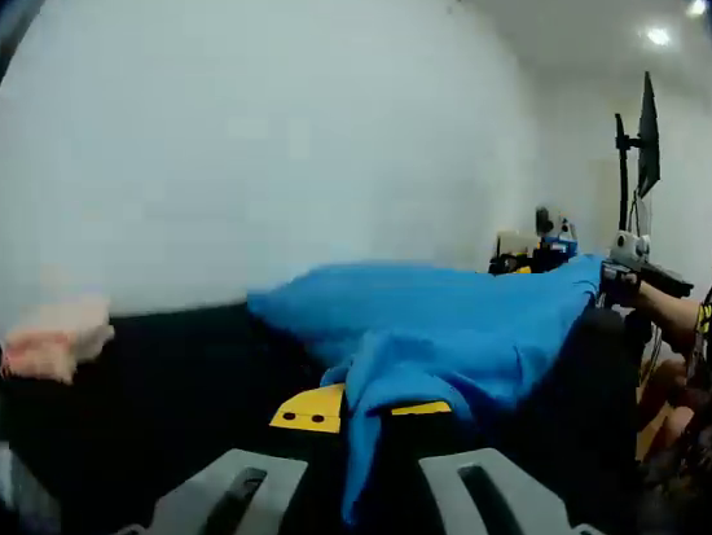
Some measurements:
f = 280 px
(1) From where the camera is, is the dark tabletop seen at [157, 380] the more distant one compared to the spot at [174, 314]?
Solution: no
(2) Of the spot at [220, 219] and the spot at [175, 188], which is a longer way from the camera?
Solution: spot at [220, 219]
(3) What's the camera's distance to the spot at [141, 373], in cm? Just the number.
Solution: 23.4
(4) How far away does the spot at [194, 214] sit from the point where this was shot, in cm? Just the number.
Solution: 44.3
